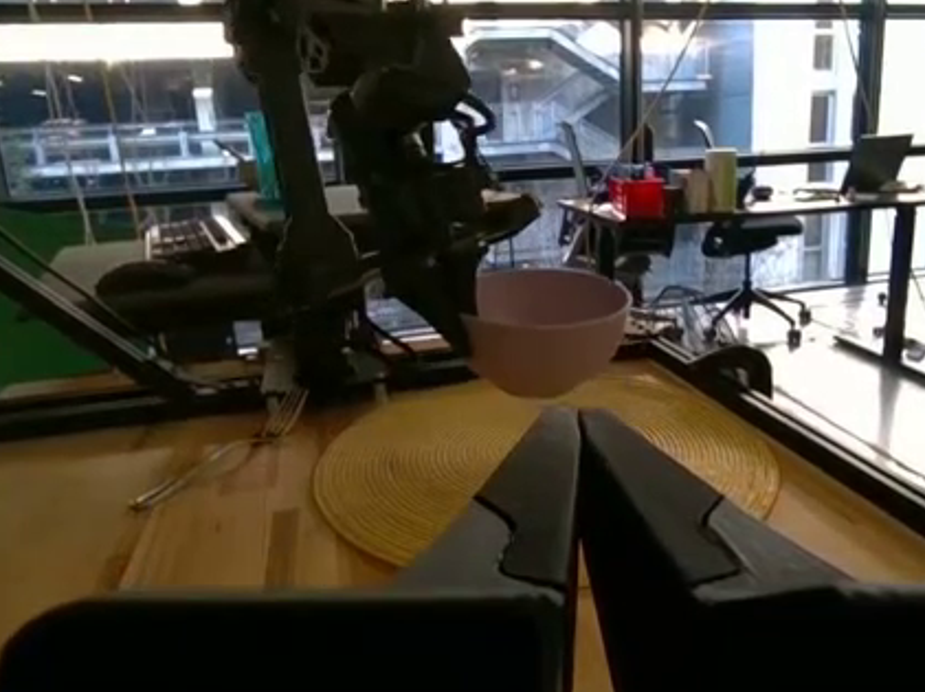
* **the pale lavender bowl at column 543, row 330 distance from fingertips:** 38.6 cm
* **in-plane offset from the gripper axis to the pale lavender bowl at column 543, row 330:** 0.7 cm right / 12.8 cm down
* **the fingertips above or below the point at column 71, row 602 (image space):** above
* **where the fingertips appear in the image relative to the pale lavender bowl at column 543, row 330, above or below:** below
